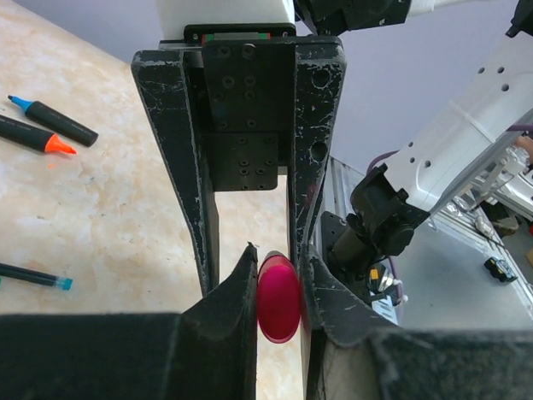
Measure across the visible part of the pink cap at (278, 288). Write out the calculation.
Physical size ≈ 3.0 cm
Endpoints: (278, 253), (278, 343)
Size in the image = 343 - 253 = 90 px
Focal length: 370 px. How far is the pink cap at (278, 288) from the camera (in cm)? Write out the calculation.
Depth = focal length × physical size / size in the image = 370 × 3.0 / 90 = 12.3 cm
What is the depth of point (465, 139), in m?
0.385
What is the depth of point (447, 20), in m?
0.619
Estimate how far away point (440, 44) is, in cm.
64.2
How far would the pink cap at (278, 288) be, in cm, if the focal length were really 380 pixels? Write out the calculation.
Depth = focal length × physical size / size in the image = 380 × 3.0 / 90 = 12.7 cm
